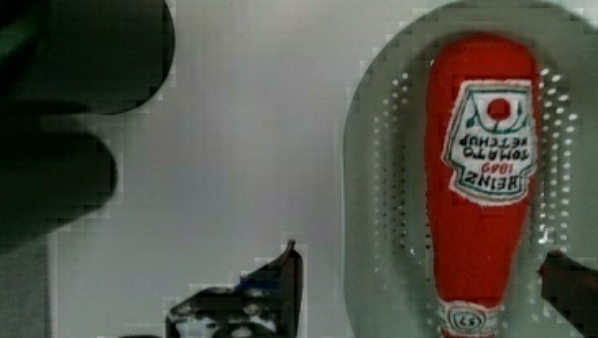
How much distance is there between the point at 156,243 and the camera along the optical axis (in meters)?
0.33

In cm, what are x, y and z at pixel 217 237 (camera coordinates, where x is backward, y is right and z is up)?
(-32.5, -5.2, -4.3)

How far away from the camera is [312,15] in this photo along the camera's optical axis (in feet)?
0.98

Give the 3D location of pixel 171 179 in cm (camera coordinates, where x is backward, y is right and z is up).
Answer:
(-32.8, -8.1, -0.7)

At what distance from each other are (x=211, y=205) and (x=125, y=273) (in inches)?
2.65

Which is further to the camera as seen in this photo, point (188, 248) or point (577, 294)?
point (188, 248)

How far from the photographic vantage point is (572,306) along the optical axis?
14.5cm

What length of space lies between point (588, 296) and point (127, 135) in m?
0.27

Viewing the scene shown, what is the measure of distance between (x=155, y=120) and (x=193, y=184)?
47 mm

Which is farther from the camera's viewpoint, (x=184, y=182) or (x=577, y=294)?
(x=184, y=182)

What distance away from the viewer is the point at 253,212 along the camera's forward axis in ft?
1.05

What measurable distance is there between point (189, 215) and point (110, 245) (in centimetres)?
5.2

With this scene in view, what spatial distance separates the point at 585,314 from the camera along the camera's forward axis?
0.459 feet

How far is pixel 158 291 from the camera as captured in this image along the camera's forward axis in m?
0.32

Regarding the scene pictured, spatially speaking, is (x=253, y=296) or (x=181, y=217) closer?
(x=253, y=296)

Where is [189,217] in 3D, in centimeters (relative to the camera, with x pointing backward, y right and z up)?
(-32.7, -7.0, -3.1)

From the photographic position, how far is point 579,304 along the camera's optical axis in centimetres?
14.2

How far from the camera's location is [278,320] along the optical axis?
0.11 metres

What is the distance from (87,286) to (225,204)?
9.9cm

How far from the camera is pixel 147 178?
12.92 inches
